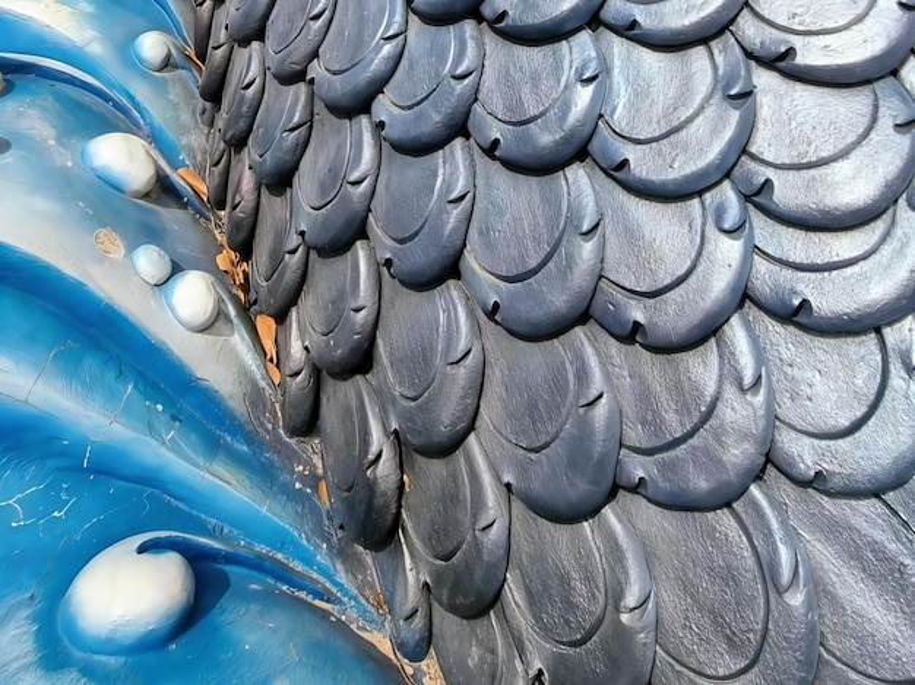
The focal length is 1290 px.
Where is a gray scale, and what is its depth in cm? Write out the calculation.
Location: (550, 421)
Edge pixels: (487, 320), (578, 519)
Apparent size = sqrt((578 - 487)^2 + (519 - 320)^2) = 219 px
Physical size ≈ 17.9 cm
Distance = focal length * physical size / apparent size = 1290 * 17.9 / 219 = 105.4 cm
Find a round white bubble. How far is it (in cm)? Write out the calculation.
Location: (127, 599)
Edge pixels: (63, 631), (190, 568)
Apparent size = sqrt((190 - 63)^2 + (631 - 568)^2) = 142 px
Physical size ≈ 12.7 cm
Distance = focal length * physical size / apparent size = 1290 * 12.7 / 142 = 115.4 cm
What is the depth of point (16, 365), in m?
1.272
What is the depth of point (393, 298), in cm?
117.8
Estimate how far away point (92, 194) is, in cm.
138.1
